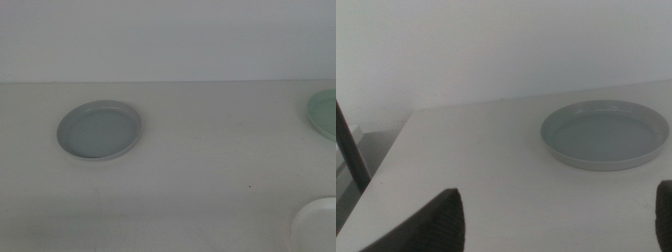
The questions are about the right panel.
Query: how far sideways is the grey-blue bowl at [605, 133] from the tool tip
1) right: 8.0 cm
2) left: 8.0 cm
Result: 1
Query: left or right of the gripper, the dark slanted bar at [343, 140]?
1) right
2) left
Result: 2
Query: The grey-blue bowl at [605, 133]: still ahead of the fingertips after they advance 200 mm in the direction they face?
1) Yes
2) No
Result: 1
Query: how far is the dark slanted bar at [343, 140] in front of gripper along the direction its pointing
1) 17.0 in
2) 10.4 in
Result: 2
